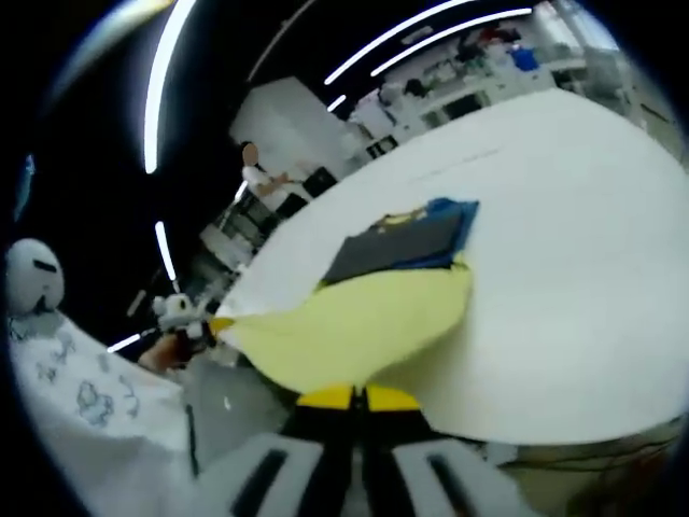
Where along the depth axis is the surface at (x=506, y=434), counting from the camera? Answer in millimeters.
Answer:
The z-distance from the camera to the surface at (x=506, y=434) is 118 mm.
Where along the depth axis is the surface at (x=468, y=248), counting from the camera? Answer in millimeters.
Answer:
The z-distance from the camera to the surface at (x=468, y=248) is 289 mm.
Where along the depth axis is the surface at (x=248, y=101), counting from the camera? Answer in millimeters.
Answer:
The z-distance from the camera to the surface at (x=248, y=101) is 2140 mm.
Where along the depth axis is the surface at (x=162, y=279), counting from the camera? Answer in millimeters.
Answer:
The z-distance from the camera to the surface at (x=162, y=279) is 4355 mm.
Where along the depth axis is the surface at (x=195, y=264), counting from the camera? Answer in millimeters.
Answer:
The z-distance from the camera to the surface at (x=195, y=264) is 4897 mm.
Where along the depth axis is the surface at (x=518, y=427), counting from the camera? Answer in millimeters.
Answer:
The z-distance from the camera to the surface at (x=518, y=427) is 115 mm.
